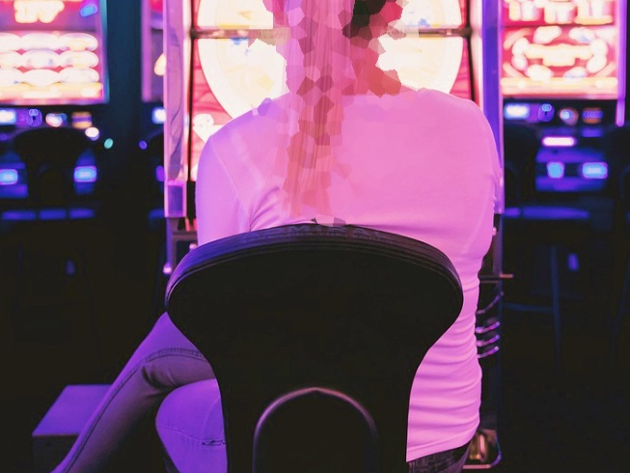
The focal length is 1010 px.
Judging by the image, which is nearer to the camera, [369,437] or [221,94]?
[369,437]

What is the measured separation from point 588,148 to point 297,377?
3.62 m

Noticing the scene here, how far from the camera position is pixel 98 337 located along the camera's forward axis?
13.4ft

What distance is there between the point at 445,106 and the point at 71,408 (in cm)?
122

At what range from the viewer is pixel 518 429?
3.08 metres

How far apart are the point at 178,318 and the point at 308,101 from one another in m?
0.28

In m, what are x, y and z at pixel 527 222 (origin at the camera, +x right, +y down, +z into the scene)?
(0.77, -0.05, 3.64)

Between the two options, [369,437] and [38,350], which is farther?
[38,350]

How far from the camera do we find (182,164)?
182 cm

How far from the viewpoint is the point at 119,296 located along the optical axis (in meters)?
4.90

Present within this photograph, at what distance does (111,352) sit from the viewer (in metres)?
3.93

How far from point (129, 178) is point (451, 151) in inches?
174

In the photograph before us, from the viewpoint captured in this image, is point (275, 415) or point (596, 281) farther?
point (596, 281)

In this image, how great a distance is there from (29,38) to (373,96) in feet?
12.9

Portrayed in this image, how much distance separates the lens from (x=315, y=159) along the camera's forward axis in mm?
1071

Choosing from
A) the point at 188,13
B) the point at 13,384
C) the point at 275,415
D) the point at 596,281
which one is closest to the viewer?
the point at 275,415

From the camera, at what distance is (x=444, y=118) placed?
1.13 m

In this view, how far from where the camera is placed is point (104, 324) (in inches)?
172

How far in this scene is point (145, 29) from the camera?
16.3ft

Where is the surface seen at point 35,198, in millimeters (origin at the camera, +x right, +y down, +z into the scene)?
(-1081, -147, 3932)

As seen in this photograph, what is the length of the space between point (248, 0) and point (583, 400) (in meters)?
2.01

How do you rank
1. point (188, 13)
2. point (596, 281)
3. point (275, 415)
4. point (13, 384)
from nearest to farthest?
point (275, 415) < point (188, 13) < point (13, 384) < point (596, 281)

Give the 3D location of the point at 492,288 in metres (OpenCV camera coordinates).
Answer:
(0.32, 0.09, 1.81)
